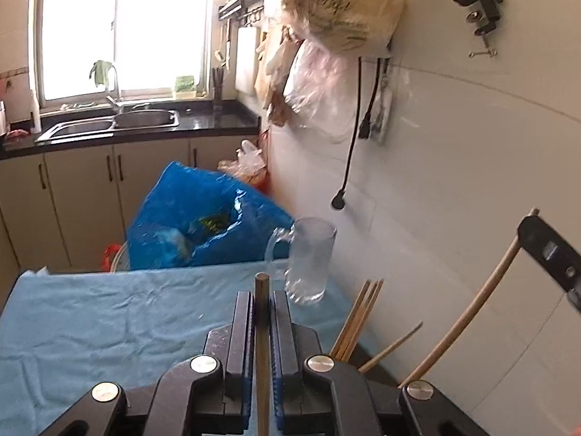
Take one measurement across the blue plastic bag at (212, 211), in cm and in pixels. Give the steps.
Physical size: about 39.9 cm
Edges: (136, 217), (279, 207)
Size in pixels = sqrt((279 - 136)^2 + (217 - 207)^2) = 143 px
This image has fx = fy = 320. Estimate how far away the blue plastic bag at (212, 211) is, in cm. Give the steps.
Distance from the camera = focal length * physical size / size in pixels = 320 * 39.9 / 143 = 89.3 cm
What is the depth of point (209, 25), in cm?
167.0
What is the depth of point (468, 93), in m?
0.392
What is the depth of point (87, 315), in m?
0.512
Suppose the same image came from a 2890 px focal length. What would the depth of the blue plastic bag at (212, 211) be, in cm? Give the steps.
Distance from the camera = focal length * physical size / size in pixels = 2890 * 39.9 / 143 = 806.4 cm
